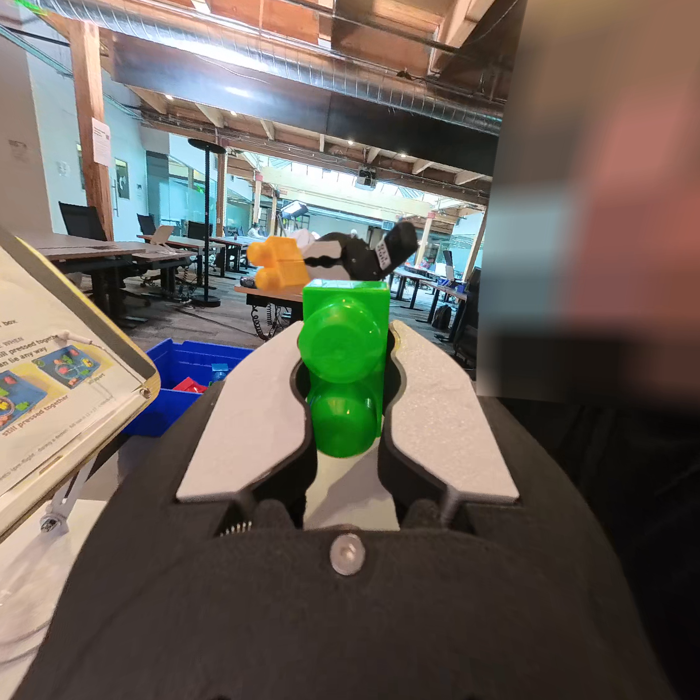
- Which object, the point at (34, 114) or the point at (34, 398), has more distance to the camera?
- the point at (34, 114)
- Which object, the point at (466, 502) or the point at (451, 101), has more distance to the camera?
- the point at (451, 101)
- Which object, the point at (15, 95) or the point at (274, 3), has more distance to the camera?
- the point at (15, 95)
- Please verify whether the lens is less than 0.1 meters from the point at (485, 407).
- yes
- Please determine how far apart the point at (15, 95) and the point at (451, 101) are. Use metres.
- 6.4 meters
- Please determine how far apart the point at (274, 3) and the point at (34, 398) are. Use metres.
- 4.6 meters
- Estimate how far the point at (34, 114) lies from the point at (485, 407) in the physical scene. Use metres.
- 7.7 meters
